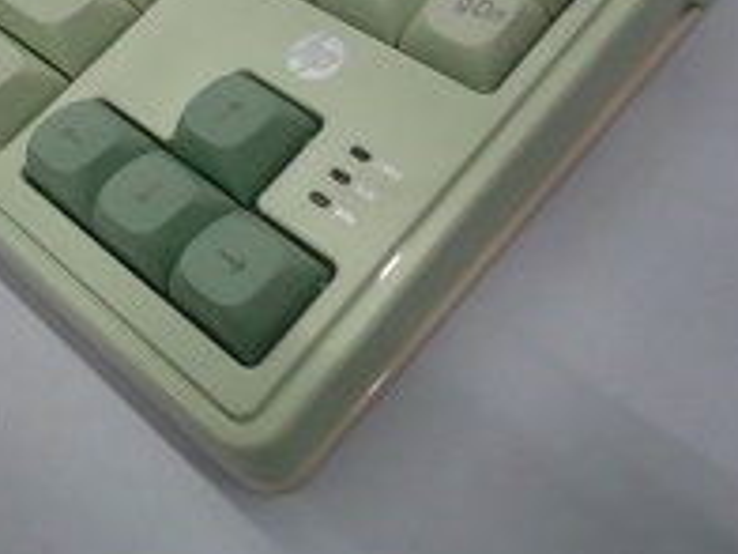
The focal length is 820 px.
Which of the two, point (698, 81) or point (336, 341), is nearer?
point (336, 341)

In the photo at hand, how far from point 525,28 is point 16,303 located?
0.103 metres

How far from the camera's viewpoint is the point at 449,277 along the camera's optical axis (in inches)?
5.30

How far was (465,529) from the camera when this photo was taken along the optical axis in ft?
0.418

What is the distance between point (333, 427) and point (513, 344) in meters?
0.034

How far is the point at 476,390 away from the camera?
0.137m

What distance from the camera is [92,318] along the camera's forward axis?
4.90 inches

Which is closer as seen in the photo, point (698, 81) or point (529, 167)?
point (529, 167)

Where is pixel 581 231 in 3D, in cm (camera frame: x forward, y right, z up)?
(14.8, 3.7, 0.8)

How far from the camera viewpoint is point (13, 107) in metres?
0.139

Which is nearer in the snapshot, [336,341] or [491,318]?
[336,341]

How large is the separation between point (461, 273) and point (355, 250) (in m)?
0.024

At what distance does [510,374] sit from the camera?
13.8cm

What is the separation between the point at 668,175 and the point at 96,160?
3.95 inches

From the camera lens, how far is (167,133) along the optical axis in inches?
5.34

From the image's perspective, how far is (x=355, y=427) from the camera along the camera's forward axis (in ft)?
0.444

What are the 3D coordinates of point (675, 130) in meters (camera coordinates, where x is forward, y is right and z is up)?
(0.156, 0.057, 0.028)

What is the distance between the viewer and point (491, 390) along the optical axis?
5.37 inches

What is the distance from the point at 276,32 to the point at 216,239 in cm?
4.4

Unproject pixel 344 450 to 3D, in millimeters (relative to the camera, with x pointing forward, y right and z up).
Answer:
(134, -4, -28)

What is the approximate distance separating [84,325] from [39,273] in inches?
0.46
